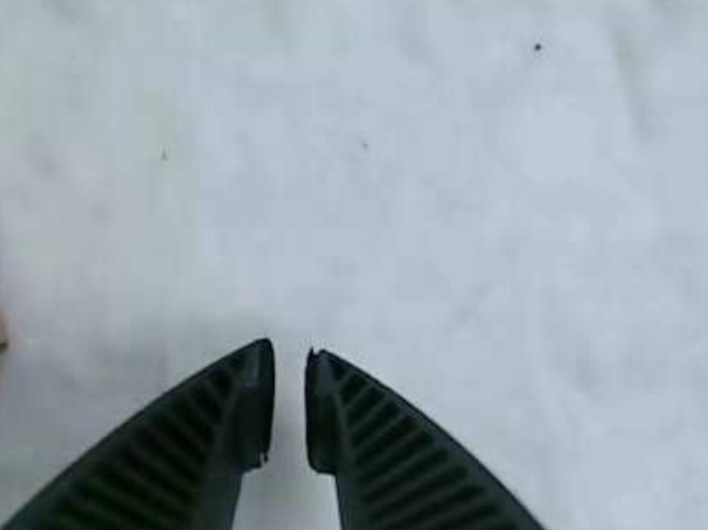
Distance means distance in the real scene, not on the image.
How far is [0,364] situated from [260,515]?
6.4 centimetres

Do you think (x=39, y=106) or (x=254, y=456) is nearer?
(x=254, y=456)

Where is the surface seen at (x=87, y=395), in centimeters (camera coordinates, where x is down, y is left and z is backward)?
(2.8, 5.6, -16.4)

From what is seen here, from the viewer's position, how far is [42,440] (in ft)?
0.53

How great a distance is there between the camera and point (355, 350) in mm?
170

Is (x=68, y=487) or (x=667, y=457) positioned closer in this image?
(x=68, y=487)

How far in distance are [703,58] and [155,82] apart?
124mm

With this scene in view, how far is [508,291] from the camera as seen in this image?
0.572 feet

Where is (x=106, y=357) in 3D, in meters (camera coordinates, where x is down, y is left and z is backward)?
(0.020, 0.053, -0.166)

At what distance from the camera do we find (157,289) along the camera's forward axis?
0.553 feet

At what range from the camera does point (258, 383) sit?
126mm

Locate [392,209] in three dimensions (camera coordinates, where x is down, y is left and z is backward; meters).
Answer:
(-0.012, -0.008, -0.175)

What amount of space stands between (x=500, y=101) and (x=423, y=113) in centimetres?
1.8

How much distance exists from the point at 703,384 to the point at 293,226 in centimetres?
9.6

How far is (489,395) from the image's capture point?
0.17 metres

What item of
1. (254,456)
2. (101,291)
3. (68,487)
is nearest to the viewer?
(68,487)

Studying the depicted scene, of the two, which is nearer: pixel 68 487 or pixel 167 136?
pixel 68 487

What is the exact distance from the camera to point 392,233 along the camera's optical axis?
17.4 centimetres

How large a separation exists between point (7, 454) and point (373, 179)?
0.320 feet

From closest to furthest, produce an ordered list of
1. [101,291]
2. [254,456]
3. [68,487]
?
[68,487]
[254,456]
[101,291]

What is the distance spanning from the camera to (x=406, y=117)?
0.18m

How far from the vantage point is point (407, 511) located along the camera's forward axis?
98 millimetres

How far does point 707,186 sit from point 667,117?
1.8 cm
